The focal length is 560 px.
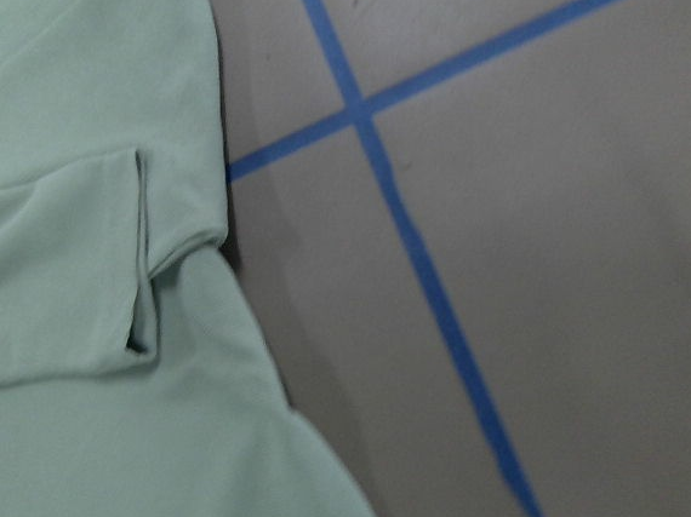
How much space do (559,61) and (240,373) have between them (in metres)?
0.218

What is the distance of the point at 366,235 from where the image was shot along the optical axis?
280mm

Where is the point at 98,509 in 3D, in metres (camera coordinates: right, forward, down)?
(-0.130, 0.290, 0.132)

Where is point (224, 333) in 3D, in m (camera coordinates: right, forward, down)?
(-0.062, 0.287, 0.039)

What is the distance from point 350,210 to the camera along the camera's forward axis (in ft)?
0.932

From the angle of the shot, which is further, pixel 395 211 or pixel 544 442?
pixel 395 211

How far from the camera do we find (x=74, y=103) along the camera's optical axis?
0.329 metres

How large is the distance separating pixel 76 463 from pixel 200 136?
0.189 m

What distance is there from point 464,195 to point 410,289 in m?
0.053

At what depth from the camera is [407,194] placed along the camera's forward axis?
0.913 ft

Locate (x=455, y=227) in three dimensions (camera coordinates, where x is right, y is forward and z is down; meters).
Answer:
(0.053, 0.271, -0.015)

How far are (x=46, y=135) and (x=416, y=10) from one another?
8.87 inches

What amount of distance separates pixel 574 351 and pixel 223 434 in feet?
0.569

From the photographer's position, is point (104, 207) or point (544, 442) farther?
point (104, 207)

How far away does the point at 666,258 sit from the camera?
0.249 metres

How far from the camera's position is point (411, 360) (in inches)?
10.52

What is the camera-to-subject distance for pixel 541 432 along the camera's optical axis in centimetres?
25.0

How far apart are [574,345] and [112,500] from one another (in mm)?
244

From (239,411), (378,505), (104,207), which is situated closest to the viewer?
(378,505)

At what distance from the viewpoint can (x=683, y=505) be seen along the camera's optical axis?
23.3 centimetres

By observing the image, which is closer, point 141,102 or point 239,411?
point 239,411

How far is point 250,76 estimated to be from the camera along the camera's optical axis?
0.308 meters

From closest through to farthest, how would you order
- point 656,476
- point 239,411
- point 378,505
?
1. point 656,476
2. point 378,505
3. point 239,411
